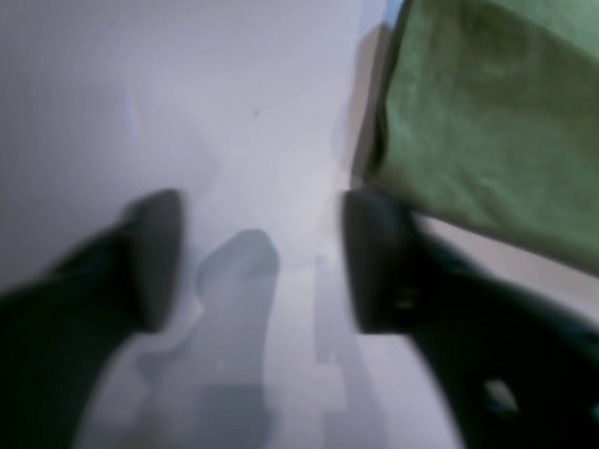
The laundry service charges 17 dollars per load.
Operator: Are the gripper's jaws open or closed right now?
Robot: Open.
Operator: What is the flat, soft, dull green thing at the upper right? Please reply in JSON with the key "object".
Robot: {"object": "piece of green fabric"}
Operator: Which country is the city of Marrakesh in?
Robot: Morocco.
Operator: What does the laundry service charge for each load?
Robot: The laundry service charges 17 dollars per load.
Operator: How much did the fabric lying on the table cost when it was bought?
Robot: Can't tell from the photo.
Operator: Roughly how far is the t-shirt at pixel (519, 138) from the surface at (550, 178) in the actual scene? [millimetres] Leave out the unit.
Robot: 30
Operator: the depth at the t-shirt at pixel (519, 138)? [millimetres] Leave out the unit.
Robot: 203
